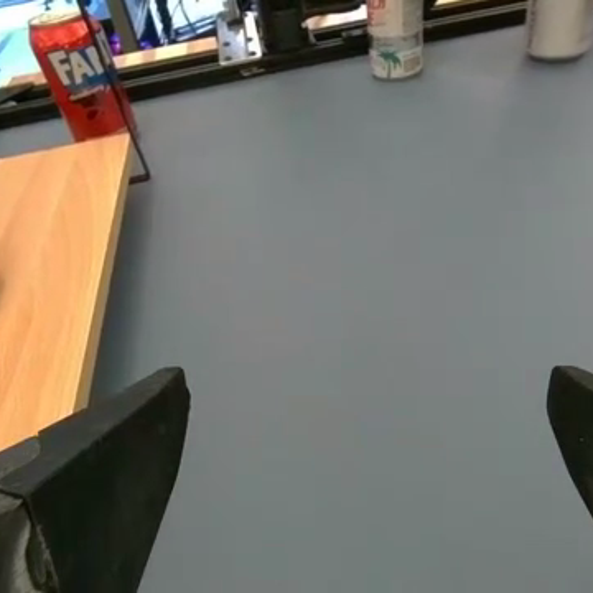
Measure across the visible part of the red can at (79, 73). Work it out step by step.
True span ≈ 6.8 cm
Endpoints: (48, 84), (111, 62)
Span in the image = √((111 - 48)² + (84 - 62)²) = 67 px
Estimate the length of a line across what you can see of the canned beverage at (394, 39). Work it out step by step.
True span ≈ 5.8 cm
Endpoints: (371, 39), (422, 39)
Span in the image = 422 - 371 = 51 px
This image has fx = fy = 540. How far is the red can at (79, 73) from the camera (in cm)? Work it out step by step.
Depth = focal length × true span / span in the image = 540 × 6.8 / 67 = 54.8 cm
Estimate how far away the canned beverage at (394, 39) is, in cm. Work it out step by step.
Depth = focal length × true span / span in the image = 540 × 5.8 / 51 = 61.4 cm
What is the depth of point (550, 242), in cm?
39.0
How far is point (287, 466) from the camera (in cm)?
27.8
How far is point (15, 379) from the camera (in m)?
0.282
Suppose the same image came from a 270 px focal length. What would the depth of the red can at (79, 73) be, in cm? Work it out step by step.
Depth = focal length × true span / span in the image = 270 × 6.8 / 67 = 27.4 cm
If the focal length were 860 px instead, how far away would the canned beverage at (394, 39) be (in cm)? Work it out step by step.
Depth = focal length × true span / span in the image = 860 × 5.8 / 51 = 97.8 cm
